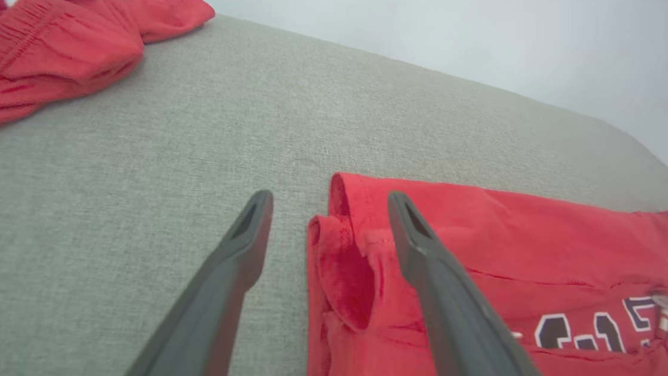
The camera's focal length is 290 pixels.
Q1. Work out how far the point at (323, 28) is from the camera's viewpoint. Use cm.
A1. 53.3 cm

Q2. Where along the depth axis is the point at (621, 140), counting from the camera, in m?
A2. 0.493 m

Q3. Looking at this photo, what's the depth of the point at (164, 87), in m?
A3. 0.207 m

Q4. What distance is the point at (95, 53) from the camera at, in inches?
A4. 6.5 in

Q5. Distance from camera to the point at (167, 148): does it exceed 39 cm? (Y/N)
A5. N

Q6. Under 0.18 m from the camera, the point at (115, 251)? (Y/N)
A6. Y

